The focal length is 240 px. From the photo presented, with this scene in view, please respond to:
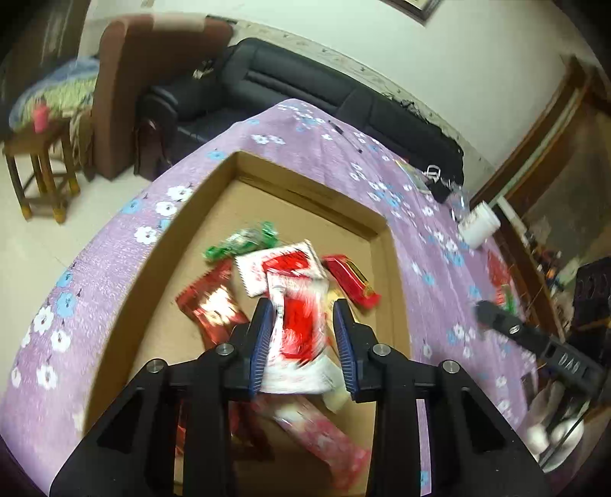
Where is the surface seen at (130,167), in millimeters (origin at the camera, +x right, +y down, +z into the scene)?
(-1051, -504, 1086)

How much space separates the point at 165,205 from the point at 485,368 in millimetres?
487

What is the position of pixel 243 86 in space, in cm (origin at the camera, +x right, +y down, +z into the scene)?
(-35.6, -97.7, 113.0)

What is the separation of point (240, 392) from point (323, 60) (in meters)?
1.76

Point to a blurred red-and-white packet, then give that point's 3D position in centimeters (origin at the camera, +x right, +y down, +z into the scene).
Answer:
(296, 333), at (-0.3, 4.3, 11.8)

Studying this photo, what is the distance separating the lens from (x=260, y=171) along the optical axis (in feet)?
0.81

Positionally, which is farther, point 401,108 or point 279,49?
point 401,108

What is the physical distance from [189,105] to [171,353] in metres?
1.18

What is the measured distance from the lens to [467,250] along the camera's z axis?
474 millimetres

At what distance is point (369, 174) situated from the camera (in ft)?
1.46

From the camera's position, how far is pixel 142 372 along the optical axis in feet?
0.19

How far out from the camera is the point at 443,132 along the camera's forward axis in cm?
138.4

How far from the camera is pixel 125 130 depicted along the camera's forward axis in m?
0.85

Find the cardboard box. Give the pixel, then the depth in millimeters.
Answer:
[214,207], 218 millimeters

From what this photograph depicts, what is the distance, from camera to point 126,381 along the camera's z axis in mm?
100

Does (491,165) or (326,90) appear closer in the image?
(326,90)

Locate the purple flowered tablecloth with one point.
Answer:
(432, 245)

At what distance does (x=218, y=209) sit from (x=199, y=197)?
3.7 cm

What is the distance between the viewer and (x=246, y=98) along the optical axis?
45.34 inches

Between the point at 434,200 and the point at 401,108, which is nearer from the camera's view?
the point at 434,200
